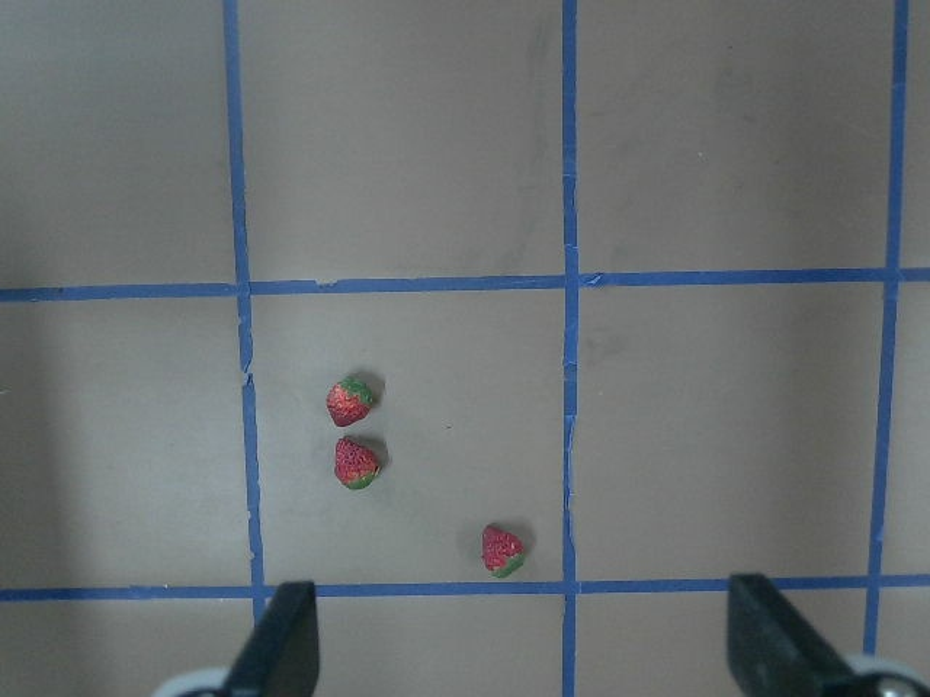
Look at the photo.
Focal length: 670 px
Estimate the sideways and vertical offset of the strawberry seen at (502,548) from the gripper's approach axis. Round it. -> right: 1 cm; down: 12 cm
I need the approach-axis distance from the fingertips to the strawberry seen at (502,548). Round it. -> 33 cm
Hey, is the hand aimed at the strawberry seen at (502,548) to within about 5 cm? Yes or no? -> no
